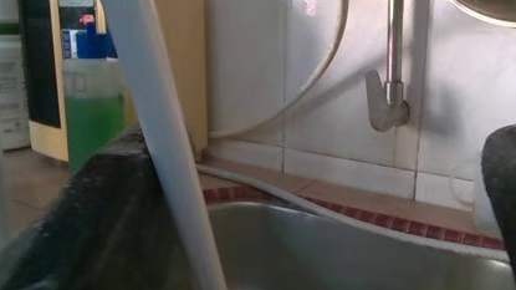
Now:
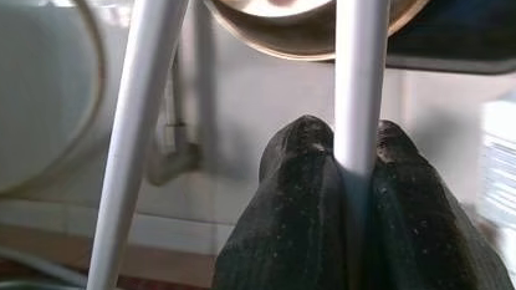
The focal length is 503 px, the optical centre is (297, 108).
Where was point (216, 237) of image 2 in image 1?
[417, 183]
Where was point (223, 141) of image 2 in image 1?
[431, 100]
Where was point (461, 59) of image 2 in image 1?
out of view
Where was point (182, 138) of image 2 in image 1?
[398, 94]
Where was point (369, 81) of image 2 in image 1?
moved
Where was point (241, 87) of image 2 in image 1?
[453, 53]
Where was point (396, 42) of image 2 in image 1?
out of view
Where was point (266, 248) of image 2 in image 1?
on the gripper
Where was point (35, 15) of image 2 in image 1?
out of view
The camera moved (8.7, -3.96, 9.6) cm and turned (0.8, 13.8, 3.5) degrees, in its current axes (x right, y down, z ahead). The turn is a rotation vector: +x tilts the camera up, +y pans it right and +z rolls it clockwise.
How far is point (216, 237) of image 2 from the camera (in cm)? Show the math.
Match in image 1: (417, 183)
Lens distortion: small
Corrected for the turn = (417, 183) rotated by (-0.8, -13.8, -3.5) degrees = (298, 184)
Shift in x = 298 - 216 = 82 px
Pixels from centre = 298 - 297 = 1 px
Depth = (focal length × move right - pixels from centre × move ahead) / shift = (503 × 8.7 - 1 × 9.6) / 82 = (4376.1 - 9.6) / 82 = 4366.5 / 82 = 53.2 cm
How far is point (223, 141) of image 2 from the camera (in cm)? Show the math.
Match in image 1: (431, 100)
Lens distortion: small
Corrected for the turn = (431, 100) rotated by (-0.8, -13.8, -3.5) degrees = (306, 103)
Shift in x = 306 - 223 = 83 px
Pixels from centre = 306 - 297 = 9 px
Depth = (focal length × move right - pixels from centre × move ahead) / shift = (503 × 8.7 - 9 × 9.6) / 83 = (4376.1 - 86.4) / 83 = 4289.7 / 83 = 51.7 cm
